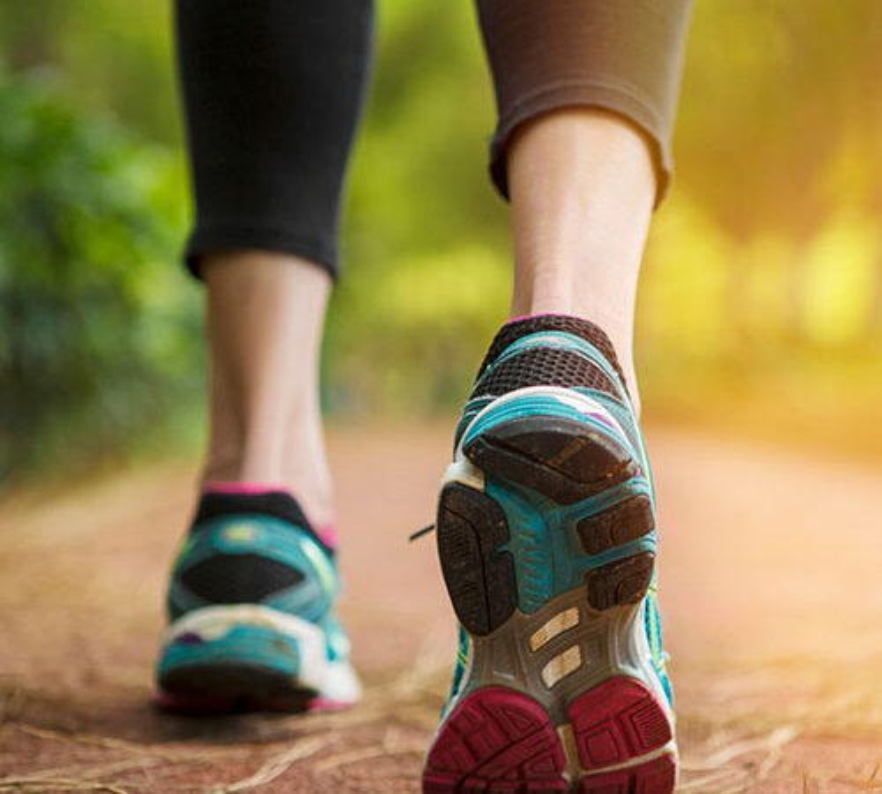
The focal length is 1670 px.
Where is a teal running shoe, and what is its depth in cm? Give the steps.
Location: (254, 613)
Endpoints: (246, 493), (260, 708)
Apparent size = √((260 - 246)² + (708 - 493)²) = 215 px
True size ≈ 10.2 cm
Distance = focal length × true size / apparent size = 1670 × 10.2 / 215 = 79.2 cm
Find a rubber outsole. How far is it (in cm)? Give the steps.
Location: (230, 690)
Endpoints: (159, 689), (316, 692)
Apparent size = √((316 - 159)² + (692 - 689)²) = 157 px
True size ≈ 7.3 cm
Distance = focal length × true size / apparent size = 1670 × 7.3 / 157 = 77.6 cm
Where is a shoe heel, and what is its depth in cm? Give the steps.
Location: (551, 505)
Endpoints: (538, 392), (558, 593)
Apparent size = √((558 - 538)² + (593 - 392)²) = 202 px
True size ≈ 7.2 cm
Distance = focal length × true size / apparent size = 1670 × 7.2 / 202 = 59.5 cm
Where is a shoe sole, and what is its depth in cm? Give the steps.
Location: (249, 664)
Endpoints: (161, 657), (353, 674)
Apparent size = √((353 - 161)² + (674 - 657)²) = 193 px
True size ≈ 9.0 cm
Distance = focal length × true size / apparent size = 1670 × 9.0 / 193 = 77.9 cm
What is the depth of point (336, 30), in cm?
86.5
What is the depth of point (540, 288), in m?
0.658
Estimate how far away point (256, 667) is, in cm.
76.9
